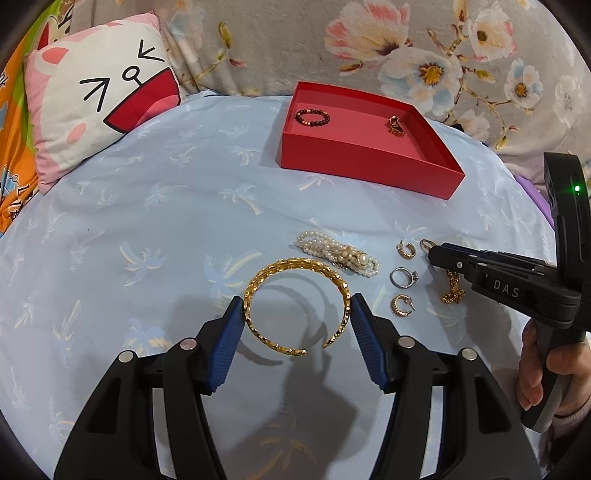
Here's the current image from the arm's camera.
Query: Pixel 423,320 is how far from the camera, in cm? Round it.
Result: Its depth is about 15 centimetres.
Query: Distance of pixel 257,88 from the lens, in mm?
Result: It's about 453 millimetres away.
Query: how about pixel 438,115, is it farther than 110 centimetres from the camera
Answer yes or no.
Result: no
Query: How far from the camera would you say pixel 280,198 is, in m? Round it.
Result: 0.22 metres from the camera.
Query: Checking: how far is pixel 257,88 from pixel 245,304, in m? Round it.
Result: approx 0.52 metres
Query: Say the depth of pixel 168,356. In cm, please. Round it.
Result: 6 centimetres.
